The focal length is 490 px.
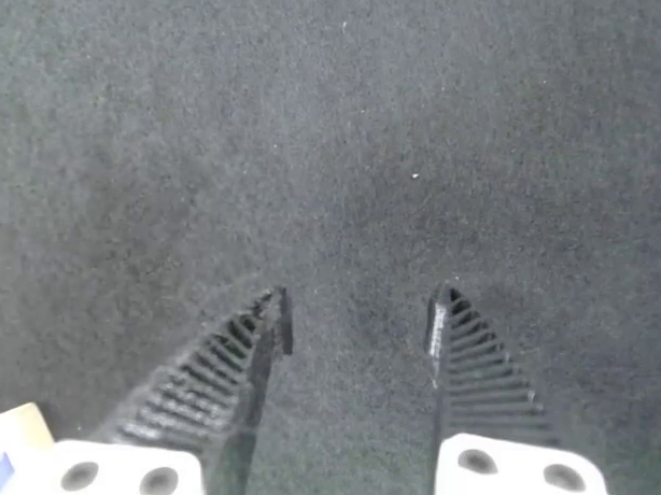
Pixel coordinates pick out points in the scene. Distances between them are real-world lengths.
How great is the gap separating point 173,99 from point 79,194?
0.140ft

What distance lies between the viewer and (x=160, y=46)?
14.4cm

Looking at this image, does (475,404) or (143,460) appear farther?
(475,404)

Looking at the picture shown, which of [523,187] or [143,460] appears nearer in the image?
[143,460]

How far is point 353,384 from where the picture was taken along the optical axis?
15.4 cm

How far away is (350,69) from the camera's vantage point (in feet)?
0.461

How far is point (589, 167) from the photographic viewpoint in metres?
0.139

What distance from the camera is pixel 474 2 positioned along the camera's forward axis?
13.5 centimetres

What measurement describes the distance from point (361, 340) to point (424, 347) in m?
0.019

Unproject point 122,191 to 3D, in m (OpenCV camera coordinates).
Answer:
(-0.065, -0.018, 0.151)

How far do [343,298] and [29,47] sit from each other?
123 millimetres

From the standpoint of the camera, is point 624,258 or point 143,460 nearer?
point 143,460

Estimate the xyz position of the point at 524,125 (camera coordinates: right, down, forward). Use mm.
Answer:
(55, -35, 139)

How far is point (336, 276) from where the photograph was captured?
14.9 cm

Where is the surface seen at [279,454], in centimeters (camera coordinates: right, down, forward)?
(-1.6, 6.7, 15.9)

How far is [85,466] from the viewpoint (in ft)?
0.234

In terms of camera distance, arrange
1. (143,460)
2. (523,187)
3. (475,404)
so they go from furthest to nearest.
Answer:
(523,187), (475,404), (143,460)

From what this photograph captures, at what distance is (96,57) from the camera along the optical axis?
5.73 inches

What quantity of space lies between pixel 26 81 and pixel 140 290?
73 millimetres

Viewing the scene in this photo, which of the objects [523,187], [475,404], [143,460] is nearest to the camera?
[143,460]

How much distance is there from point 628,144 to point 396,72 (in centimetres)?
6.7

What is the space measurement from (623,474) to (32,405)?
0.622ft

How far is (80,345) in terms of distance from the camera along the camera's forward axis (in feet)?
0.523
